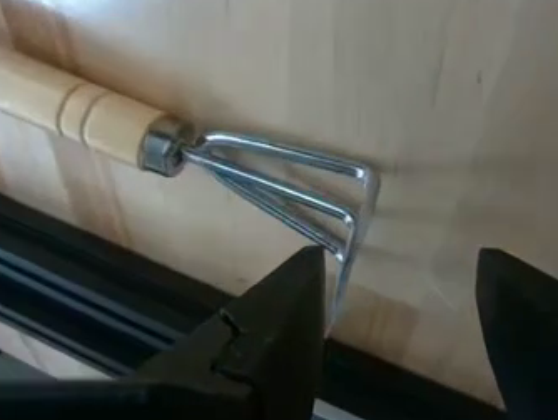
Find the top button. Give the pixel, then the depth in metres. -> no top button in view
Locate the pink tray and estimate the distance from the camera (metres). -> not found
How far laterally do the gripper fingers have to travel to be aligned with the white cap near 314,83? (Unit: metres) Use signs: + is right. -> not in view
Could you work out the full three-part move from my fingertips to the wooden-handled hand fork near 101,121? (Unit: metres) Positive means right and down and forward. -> [-0.076, -0.021, 0.040]
